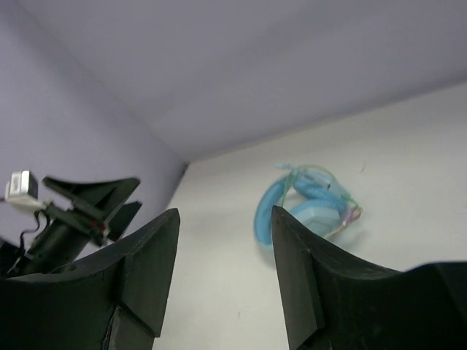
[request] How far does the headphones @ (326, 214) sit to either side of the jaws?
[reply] 15.8 cm right
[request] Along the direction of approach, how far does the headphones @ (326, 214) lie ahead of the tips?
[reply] 17.7 cm
